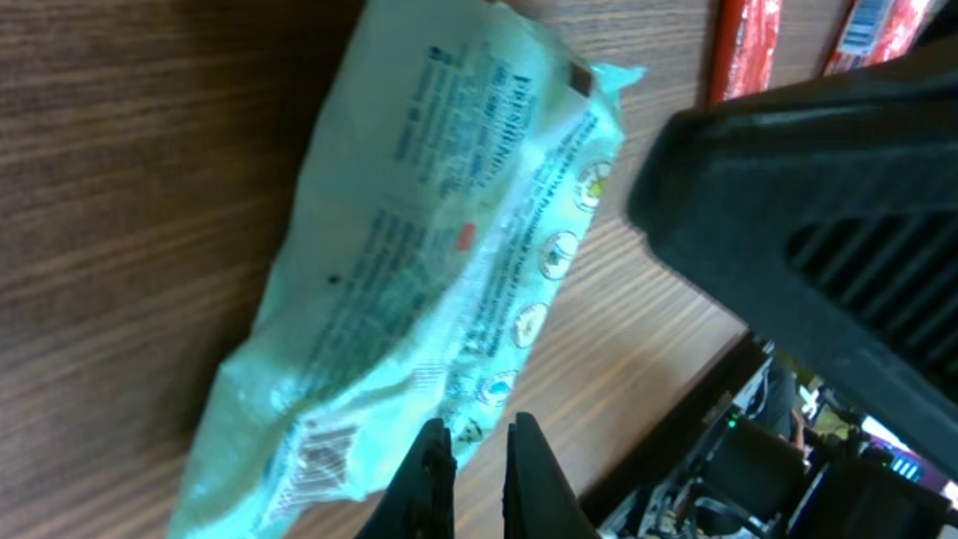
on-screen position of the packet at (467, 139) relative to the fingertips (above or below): Above
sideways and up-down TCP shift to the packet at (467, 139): Left: 0 in / up: 2 in
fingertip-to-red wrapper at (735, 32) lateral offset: Right: 4 in
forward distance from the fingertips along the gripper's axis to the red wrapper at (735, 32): 5 in
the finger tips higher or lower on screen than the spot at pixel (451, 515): Higher
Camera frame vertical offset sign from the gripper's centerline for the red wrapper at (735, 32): Up
